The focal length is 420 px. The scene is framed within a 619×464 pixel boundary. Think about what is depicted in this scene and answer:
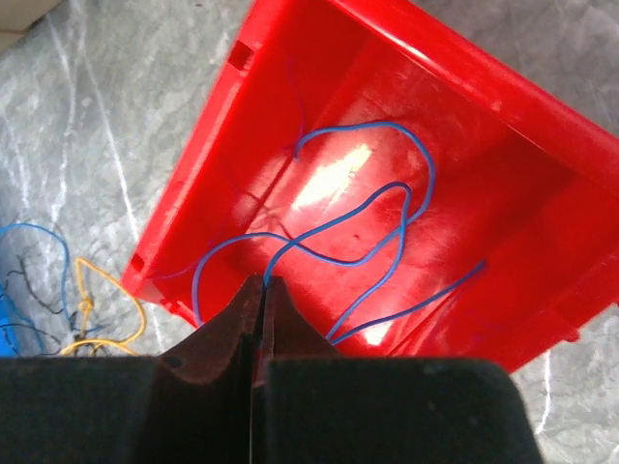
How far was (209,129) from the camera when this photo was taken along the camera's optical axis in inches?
5.11

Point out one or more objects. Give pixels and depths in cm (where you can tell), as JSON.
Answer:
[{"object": "red bin", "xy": [193, 193], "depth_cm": 14.4}, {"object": "blue cable", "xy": [348, 217]}]

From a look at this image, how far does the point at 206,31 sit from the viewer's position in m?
0.21

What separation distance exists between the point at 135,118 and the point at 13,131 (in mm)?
122

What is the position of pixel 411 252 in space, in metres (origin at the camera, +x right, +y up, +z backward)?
(0.046, -0.010, -0.197)

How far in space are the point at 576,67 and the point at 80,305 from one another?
1.089 feet

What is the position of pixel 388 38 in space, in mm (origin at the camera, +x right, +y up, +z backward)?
(19, 47, -103)

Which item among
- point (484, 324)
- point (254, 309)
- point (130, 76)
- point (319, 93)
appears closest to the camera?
point (254, 309)

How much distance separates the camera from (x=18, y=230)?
317 mm

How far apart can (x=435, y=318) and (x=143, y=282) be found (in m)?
0.13

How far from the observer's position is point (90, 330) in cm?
31.4

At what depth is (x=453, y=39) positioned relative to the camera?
9.9 centimetres

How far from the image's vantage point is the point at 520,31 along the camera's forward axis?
0.16 metres

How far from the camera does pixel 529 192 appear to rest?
17.1 centimetres

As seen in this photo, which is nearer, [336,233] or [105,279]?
[336,233]

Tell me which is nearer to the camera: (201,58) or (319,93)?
(319,93)

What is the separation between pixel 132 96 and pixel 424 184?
0.17 metres

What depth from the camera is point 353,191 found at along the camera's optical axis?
0.20 m
